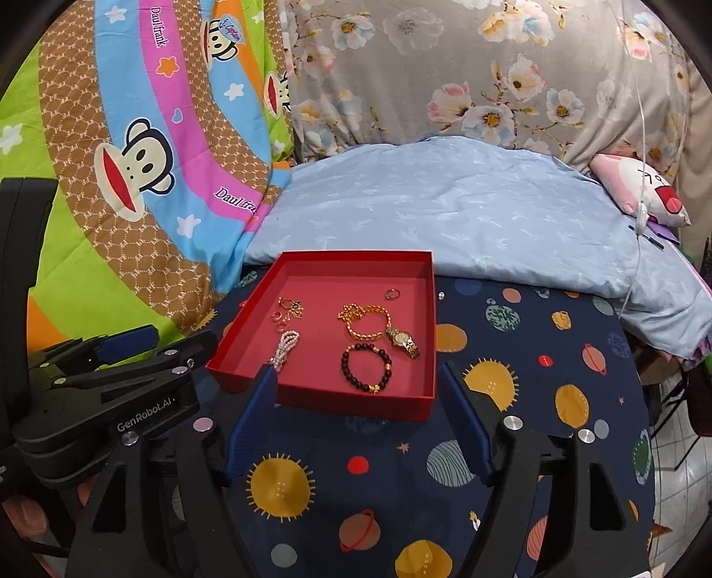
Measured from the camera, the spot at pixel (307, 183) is seventy-six centimetres away.
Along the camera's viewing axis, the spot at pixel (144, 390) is eight centimetres out.
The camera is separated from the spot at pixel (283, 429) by twenty-six centimetres.
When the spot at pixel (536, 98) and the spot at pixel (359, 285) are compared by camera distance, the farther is the spot at pixel (536, 98).
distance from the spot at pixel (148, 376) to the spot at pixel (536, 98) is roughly one hundred twenty-two centimetres
